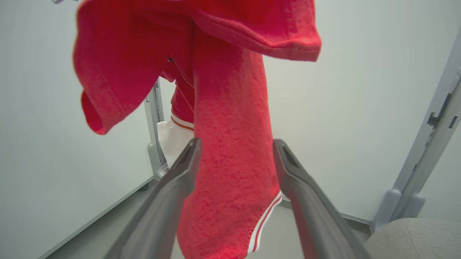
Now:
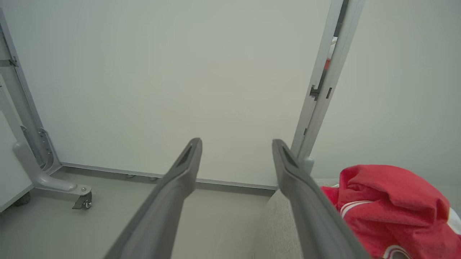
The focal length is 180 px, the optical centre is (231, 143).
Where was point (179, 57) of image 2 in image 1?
[285, 83]
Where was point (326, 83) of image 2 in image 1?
[450, 111]
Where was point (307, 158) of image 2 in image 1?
[415, 195]
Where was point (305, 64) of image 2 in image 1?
[424, 91]
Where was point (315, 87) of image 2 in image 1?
[435, 114]
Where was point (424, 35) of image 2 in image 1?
out of view
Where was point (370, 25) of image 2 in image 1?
out of view
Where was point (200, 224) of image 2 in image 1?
[281, 241]
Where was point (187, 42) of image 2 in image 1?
[295, 70]
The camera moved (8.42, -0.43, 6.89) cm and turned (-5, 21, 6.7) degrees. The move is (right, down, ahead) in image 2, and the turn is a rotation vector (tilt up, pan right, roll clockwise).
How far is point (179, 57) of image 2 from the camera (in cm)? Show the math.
In image 1: (285, 83)
Lens distortion: small
Without the rotation = (285, 83) rotated by (5, -21, -6.7) degrees = (210, 65)
Shift in x = 210 - 179 = 31 px
Pixels from centre = 210 - 231 = -21 px
Depth = (focal length * move right - pixels from centre * move ahead) / shift = (180 * 8.42 - (-21) * 6.89) / 31 = (1515.6 - (-144.69)) / 31 = 1660.29 / 31 = 53.6 cm
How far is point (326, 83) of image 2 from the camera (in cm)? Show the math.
In image 1: (450, 111)
Lens distortion: too large to triangulate
Estimated depth ~ 54.7 cm
